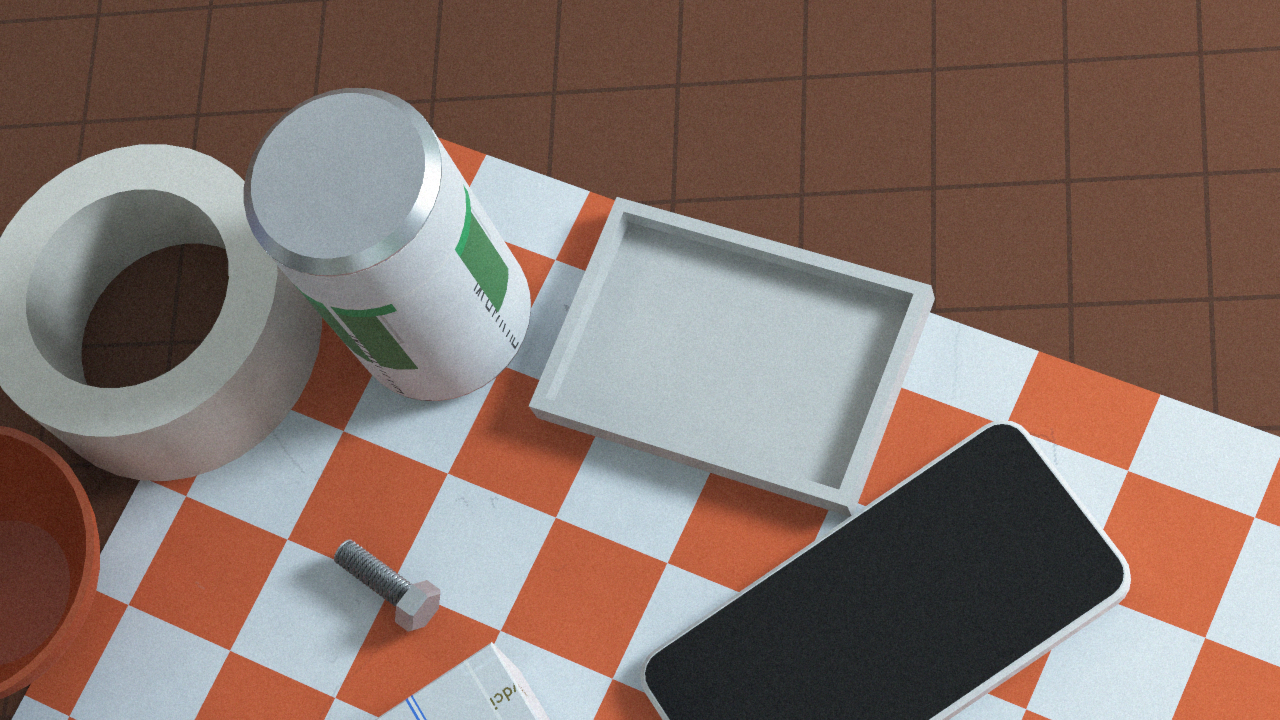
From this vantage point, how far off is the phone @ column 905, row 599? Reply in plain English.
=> Maybe 83.5 centimetres.
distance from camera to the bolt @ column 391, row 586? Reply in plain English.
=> Roughly 87.1 centimetres from the viewpoint.
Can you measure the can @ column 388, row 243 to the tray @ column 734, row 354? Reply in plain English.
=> 14.7 centimetres
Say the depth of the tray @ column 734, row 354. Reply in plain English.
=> The tray @ column 734, row 354 sits about 88.5 centimetres away.
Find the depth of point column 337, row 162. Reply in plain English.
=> It's roughly 80.8 centimetres from the lens.
